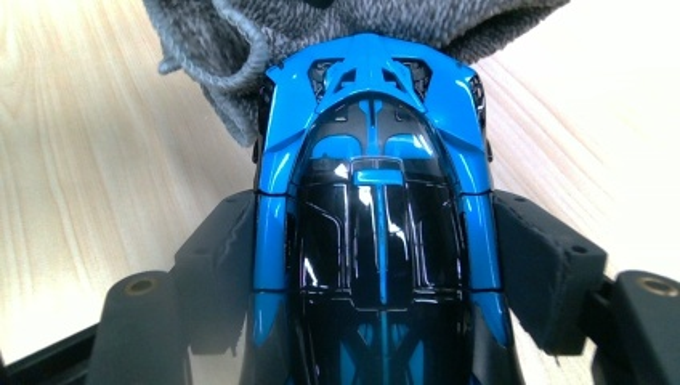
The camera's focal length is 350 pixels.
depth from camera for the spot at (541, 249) 6.8 centimeters or so.
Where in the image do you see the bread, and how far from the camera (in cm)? No bread in view, so I can't say.
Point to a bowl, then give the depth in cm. I can't tell, because I don't see any bowl.
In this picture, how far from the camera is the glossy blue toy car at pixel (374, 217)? I'd say 7.9 centimeters.
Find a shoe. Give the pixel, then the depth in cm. I don't see any shoe in this image.
